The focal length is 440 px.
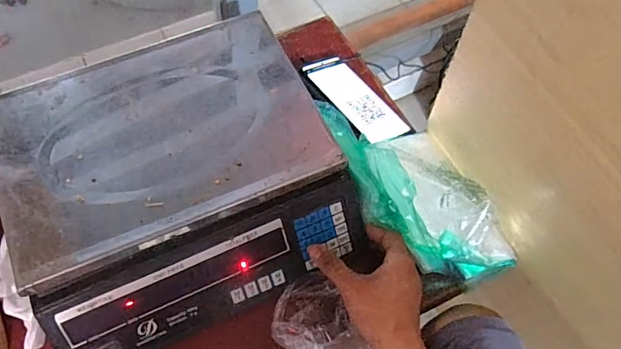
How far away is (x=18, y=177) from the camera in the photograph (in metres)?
0.416

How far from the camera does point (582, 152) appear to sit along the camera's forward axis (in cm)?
38.5

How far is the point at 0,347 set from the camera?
1.410 feet

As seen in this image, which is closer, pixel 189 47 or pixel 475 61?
pixel 475 61

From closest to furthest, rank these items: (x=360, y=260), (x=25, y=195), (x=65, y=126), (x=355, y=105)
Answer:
(x=25, y=195) → (x=65, y=126) → (x=360, y=260) → (x=355, y=105)

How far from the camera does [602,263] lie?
423mm

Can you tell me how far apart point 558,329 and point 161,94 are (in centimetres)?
52.9

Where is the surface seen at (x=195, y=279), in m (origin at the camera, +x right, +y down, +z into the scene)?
(-0.120, 0.109, 0.444)

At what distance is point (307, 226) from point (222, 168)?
111 mm

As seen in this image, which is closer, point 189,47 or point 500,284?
point 189,47

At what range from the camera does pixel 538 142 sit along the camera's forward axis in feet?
1.401

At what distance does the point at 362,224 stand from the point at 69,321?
32.3cm

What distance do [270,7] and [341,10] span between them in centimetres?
21.2

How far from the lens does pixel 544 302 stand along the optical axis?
21.47 inches

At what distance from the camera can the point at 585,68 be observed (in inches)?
13.49

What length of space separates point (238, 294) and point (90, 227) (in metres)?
0.168

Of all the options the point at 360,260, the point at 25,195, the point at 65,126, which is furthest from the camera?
the point at 360,260

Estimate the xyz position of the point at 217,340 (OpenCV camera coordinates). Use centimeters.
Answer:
(-10.0, 17.8, 46.0)

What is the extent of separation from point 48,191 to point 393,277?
0.353 meters

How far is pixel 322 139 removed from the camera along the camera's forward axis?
48.2 cm

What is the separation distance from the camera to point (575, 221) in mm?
430

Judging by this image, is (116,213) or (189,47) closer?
(116,213)

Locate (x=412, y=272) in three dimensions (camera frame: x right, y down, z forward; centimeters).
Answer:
(10.1, 10.0, 46.2)
